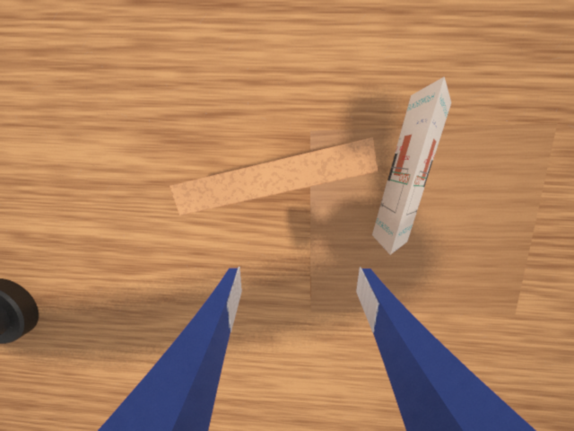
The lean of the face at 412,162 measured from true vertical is 0 deg.
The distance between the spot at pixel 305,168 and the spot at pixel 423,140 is 4.1 in.
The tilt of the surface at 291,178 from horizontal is 0 deg.
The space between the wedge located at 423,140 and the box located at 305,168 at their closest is 1.4 in.
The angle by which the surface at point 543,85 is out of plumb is 90 deg.
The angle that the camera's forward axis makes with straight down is 14 deg.
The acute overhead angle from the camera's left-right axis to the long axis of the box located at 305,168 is 13 deg.
